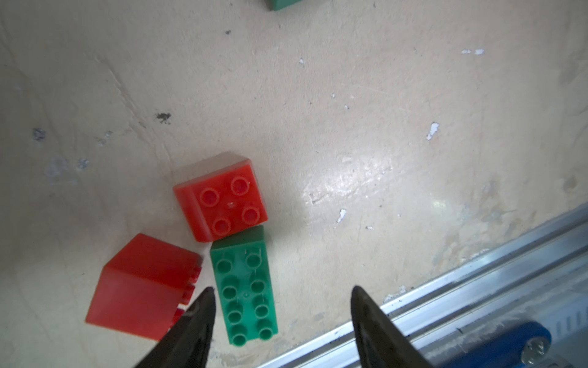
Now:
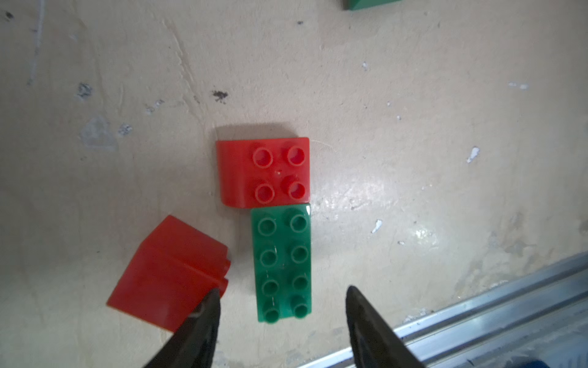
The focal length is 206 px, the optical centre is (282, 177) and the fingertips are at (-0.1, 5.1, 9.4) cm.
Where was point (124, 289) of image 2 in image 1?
[97, 308]
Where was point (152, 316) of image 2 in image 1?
[132, 329]
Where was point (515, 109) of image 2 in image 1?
[473, 76]
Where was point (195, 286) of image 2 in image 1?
[168, 300]
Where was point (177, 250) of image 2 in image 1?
[142, 267]
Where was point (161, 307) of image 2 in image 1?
[136, 319]
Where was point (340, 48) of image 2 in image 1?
[274, 49]
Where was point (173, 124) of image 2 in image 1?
[126, 151]
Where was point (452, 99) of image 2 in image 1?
[401, 78]
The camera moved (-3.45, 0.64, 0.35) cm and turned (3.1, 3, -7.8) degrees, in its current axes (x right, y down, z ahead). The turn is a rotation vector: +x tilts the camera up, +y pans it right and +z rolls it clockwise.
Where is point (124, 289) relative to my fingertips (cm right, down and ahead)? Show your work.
Match in image 1: (97, 308)
Lens distortion: small
Corrected for the turn = (97, 308) rotated by (-3.1, -3, 7.8) degrees = (51, 302)
Parallax in x = 51 − 124 = -73 px
Pixels from centre = 51 − 282 = -231 px
Depth = (focal length × move right − pixels from centre × move ahead) ÷ parallax = (206 × (-3.45) − (-231) × 0.35) ÷ (-73) = (-710.7 − (-80.85)) ÷ (-73) = -629.85 ÷ (-73) = 8.6 cm
Right of the camera ≈ -6.6 cm
Down from the camera ≈ 4.4 cm
Offset = (right, down, depth) − fingertips = (-6.6, 4.4, 8.6) − (-0.1, 5.1, 9.4) = (-6.5, -0.7, -0.8) cm
Is that point where the fingertips would close? no
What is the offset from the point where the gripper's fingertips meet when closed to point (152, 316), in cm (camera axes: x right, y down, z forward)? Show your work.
Match in image 1: (132, 329)
Lens distortion: small
Corrected for the turn = (132, 329) rotated by (-3.1, -3, 7.8) degrees = (86, 329)
Parallax in x = 86 − 152 = -66 px
Pixels from centre = 86 − 282 = -196 px
Depth = (focal length × move right − pixels from centre × move ahead) ÷ parallax = (206 × (-3.45) − (-196) × 0.35) ÷ (-66) = (-710.7 − (-68.6)) ÷ (-66) = -642.1 ÷ (-66) = 9.7 cm
Right of the camera ≈ -6.1 cm
Down from the camera ≈ 6.2 cm
Offset = (right, down, depth) − fingertips = (-6.1, 6.2, 9.7) − (-0.1, 5.1, 9.4) = (-6.0, 1.1, 0.3) cm
Is that point where the fingertips would close? no
